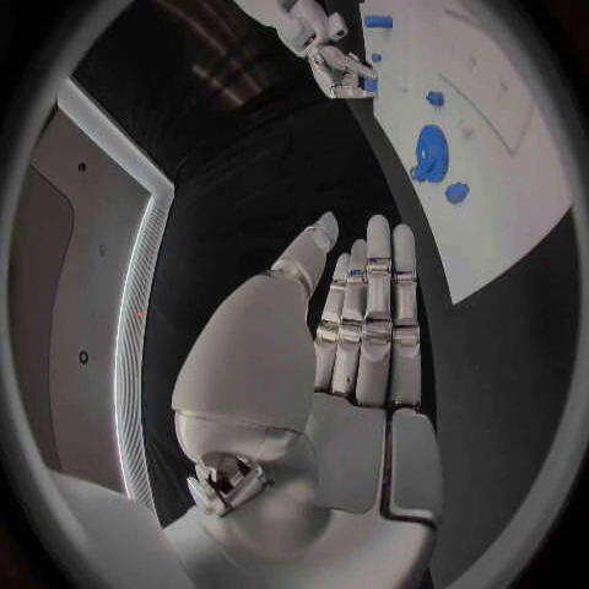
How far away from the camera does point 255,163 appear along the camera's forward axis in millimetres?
1011

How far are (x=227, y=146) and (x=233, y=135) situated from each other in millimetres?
109

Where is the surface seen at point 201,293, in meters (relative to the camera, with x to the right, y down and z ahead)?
(-0.566, -0.009, 0.903)

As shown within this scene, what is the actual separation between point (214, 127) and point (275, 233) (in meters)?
1.21

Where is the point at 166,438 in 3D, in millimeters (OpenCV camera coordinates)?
(-879, 767, 754)

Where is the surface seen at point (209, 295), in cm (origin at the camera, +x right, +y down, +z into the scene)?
(-50.0, -0.3, 87.8)

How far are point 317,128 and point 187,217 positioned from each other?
1152 mm

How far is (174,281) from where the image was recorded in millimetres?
1031

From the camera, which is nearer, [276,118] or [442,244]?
[442,244]

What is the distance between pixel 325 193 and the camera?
30.35 inches

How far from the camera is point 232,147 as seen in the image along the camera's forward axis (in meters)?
1.19

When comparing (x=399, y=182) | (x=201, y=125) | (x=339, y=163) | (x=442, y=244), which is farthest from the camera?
(x=201, y=125)

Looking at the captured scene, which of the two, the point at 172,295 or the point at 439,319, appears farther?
the point at 172,295

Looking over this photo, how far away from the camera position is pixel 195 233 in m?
1.06

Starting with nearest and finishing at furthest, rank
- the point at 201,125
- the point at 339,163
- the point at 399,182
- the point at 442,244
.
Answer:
1. the point at 442,244
2. the point at 399,182
3. the point at 339,163
4. the point at 201,125

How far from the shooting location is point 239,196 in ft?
3.22

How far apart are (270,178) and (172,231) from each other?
1.02 m

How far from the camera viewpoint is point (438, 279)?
0.21 meters

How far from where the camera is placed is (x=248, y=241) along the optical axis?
87.0 centimetres

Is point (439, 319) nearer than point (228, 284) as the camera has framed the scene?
Yes

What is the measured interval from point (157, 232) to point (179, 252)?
21.26 inches

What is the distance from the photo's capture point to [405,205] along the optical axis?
0.27m

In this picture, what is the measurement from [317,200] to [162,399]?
138.1 centimetres
